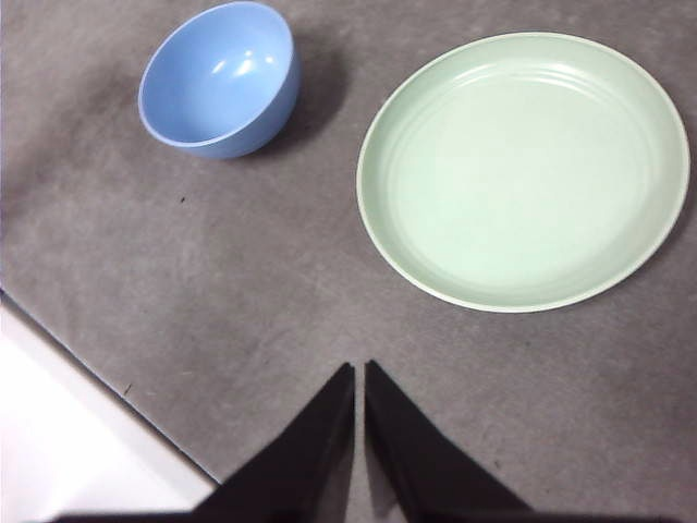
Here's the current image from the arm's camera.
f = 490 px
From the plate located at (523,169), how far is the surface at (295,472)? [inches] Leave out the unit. 11.8
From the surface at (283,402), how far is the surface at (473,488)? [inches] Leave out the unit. 10.9
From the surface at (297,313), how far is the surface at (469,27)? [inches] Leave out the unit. 10.4
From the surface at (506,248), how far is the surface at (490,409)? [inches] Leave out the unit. 4.0
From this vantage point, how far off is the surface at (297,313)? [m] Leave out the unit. 0.351
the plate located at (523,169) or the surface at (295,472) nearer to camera surface at (295,472)
